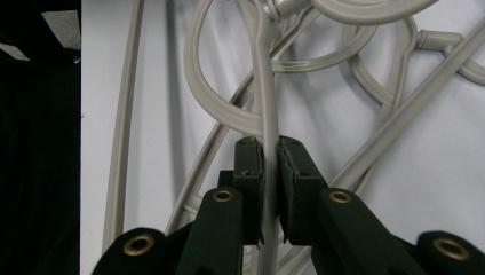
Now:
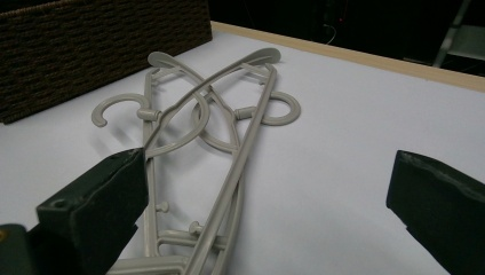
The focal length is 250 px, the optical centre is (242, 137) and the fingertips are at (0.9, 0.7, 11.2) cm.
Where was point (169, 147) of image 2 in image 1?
[301, 66]
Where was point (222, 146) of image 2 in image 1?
[372, 88]
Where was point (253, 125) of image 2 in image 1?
[442, 73]
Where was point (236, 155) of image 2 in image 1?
[390, 115]
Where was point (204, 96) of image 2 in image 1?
out of view
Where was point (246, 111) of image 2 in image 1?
[440, 40]
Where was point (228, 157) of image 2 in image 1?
[372, 108]
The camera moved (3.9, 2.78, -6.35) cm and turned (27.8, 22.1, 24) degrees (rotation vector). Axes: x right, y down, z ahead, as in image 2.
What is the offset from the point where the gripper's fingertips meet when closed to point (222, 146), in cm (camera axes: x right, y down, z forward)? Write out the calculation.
Match in image 1: (372, 88)
Lens distortion: small
Corrected for the turn = (372, 88) rotated by (-27.8, -22.1, -24) degrees = (263, 184)
Disparity in x = 263 - 222 = 41 px
Pixels from centre = 263 - 242 = 21 px
Depth = (focal length * move right - pixels from centre * move ahead) / disparity = (250 * 3.9 - 21 * (-6.35)) / 41 = (975 - (-133.35)) / 41 = 1108.35 / 41 = 27.0 cm
Right of the camera = (x - centre x) * depth / focal length = (222 - 242) * 27.0 / 250 = -2.2 cm
Down from the camera = (y - centre y) * depth / focal length = (146 - 137) * 27.0 / 250 = 1.0 cm
From the fingertips = (right, down, depth) - fingertips = (-2.2, 1.0, 27.0) - (0.9, 0.7, 11.2) = (-3.1, 0.3, 15.8) cm
Between the fingers? no
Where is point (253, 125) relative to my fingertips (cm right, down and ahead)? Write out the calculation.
Match in image 1: (442, 73)
Lens distortion: small
Corrected for the turn = (442, 73) rotated by (-27.8, -22.1, -24) degrees = (302, 153)
Disparity in x = 302 - 253 = 49 px
Pixels from centre = 302 - 242 = 60 px
Depth = (focal length * move right - pixels from centre * move ahead) / disparity = (250 * 3.9 - 60 * (-6.35)) / 49 = (975 - (-381)) / 49 = 1356 / 49 = 27.7 cm
Right of the camera = (x - centre x) * depth / focal length = (253 - 242) * 27.7 / 250 = 1.2 cm
Down from the camera = (y - centre y) * depth / focal length = (125 - 137) * 27.7 / 250 = -1.3 cm
From the fingertips = (right, down, depth) - fingertips = (1.2, -1.3, 27.7) - (0.9, 0.7, 11.2) = (0.3, -2.0, 16.5) cm
Between the fingers? no
